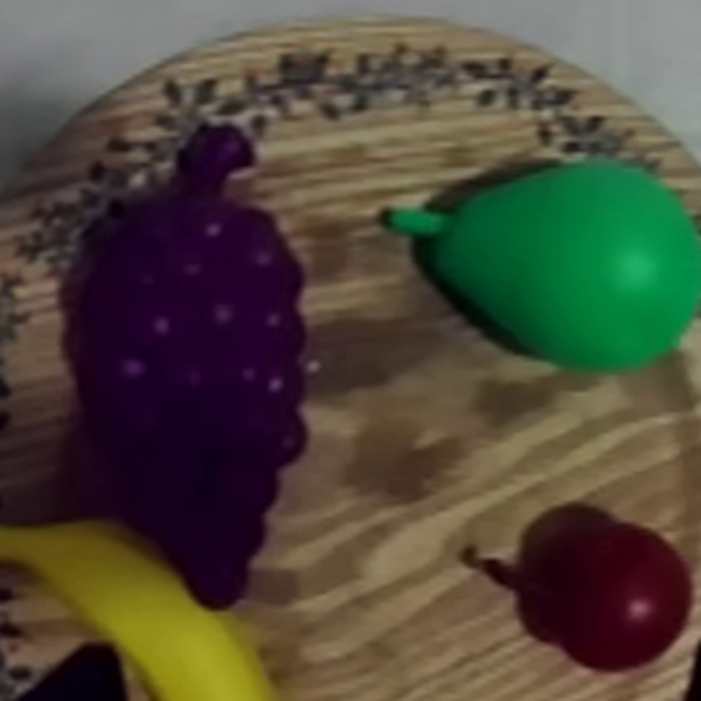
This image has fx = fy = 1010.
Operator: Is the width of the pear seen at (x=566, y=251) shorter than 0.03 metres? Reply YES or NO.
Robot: NO
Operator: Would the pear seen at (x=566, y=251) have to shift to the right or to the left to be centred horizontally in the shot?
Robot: left
